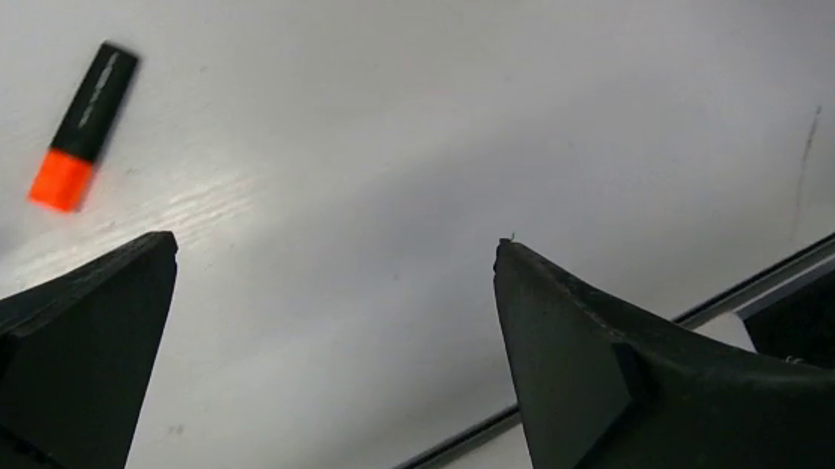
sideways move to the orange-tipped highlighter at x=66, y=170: 16.3 cm to the left
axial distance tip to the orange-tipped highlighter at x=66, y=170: 14.0 cm
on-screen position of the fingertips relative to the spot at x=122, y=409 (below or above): above
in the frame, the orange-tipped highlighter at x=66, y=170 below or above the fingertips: above
